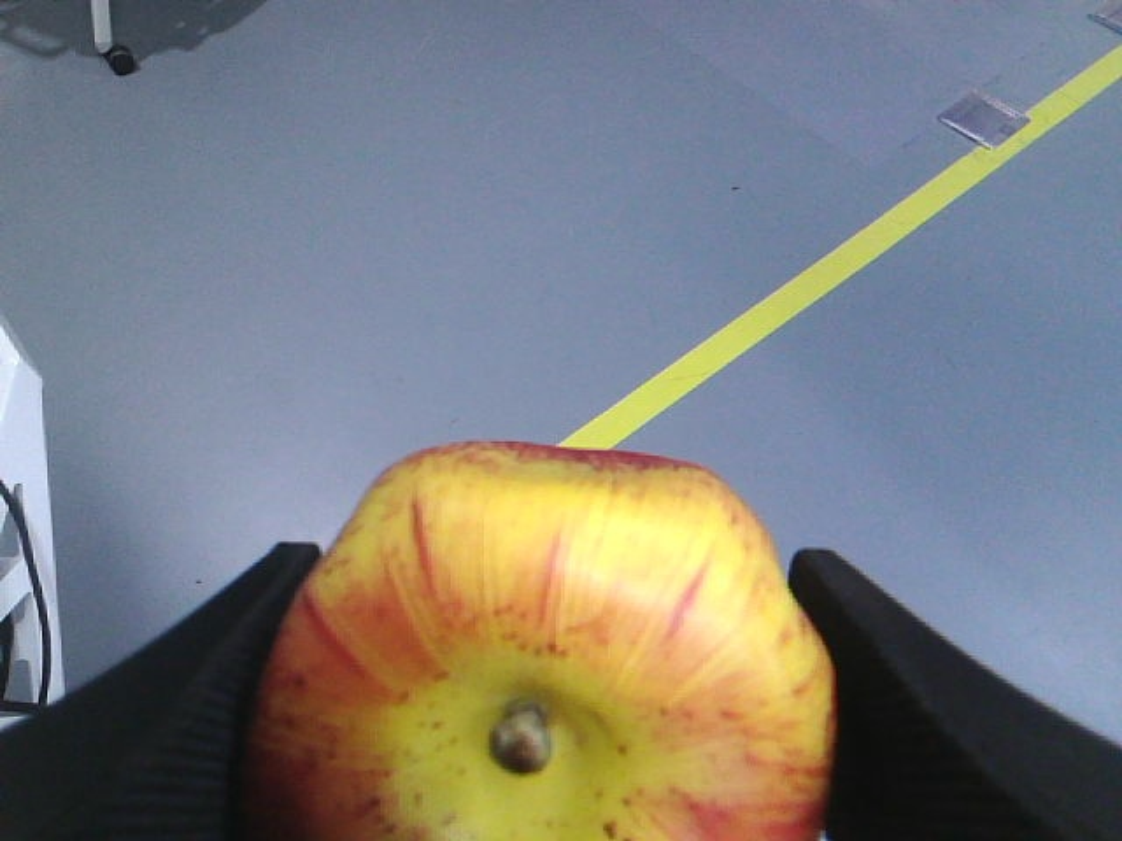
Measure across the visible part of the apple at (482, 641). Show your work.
Physical size: about 6.1 cm
Edges: (276, 641), (819, 641)
Apparent size = 819 - 276 = 543 px
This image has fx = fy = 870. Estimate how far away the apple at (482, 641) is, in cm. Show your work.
Distance = focal length * physical size / apparent size = 870 * 6.1 / 543 = 9.8 cm
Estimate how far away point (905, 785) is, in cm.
8.4
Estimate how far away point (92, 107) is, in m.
1.803
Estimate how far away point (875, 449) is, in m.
1.267
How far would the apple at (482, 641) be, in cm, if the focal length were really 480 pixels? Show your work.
Distance = focal length * physical size / apparent size = 480 * 6.1 / 543 = 5.4 cm
